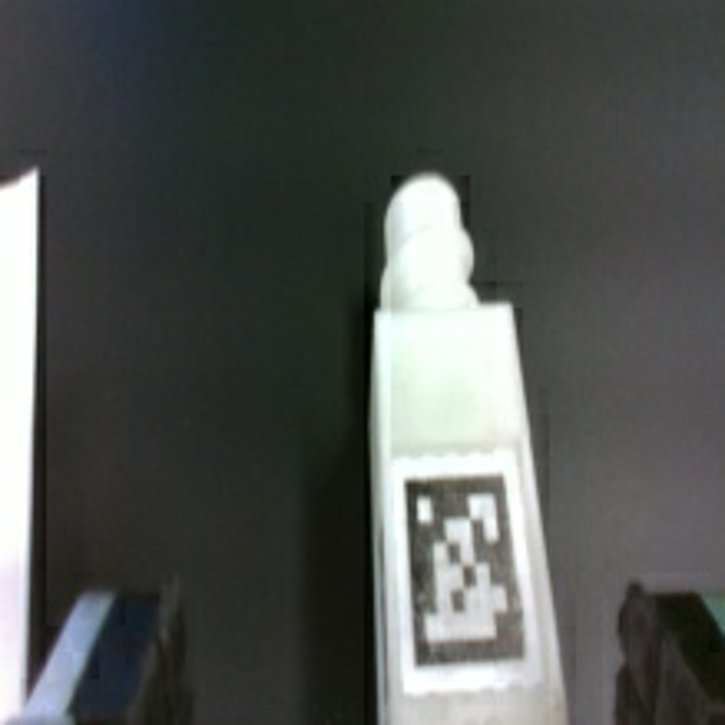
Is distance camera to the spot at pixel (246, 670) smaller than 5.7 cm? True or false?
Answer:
false
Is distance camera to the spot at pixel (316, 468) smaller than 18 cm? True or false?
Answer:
true
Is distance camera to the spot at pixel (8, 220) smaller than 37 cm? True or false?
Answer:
true
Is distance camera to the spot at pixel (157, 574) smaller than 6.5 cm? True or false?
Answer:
false
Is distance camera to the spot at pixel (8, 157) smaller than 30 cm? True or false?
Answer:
true
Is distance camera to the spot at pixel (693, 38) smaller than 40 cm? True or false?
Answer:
true
